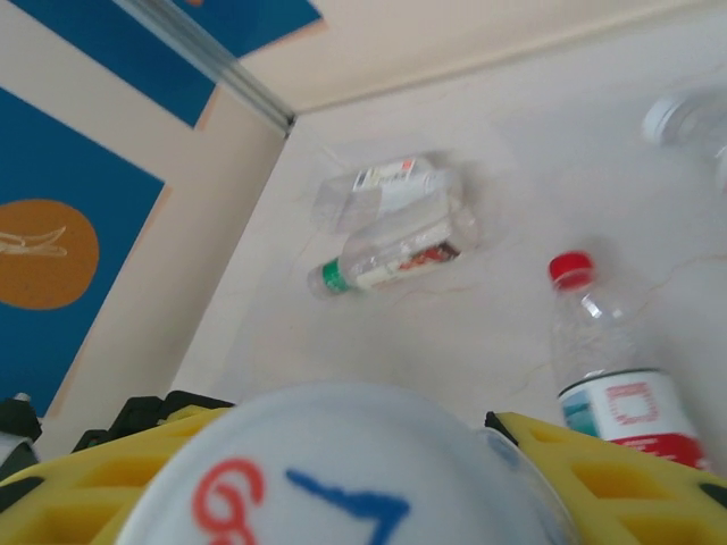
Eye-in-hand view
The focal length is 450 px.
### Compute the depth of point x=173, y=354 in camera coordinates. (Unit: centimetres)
Roughly 79.1 cm.

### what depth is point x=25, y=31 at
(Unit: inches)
Roughly 23.9 in.

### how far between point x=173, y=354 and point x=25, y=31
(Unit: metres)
Roughly 0.527 m.

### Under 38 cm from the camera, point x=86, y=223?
No.

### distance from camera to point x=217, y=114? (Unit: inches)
Roughly 31.9 in.

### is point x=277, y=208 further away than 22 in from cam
Yes.

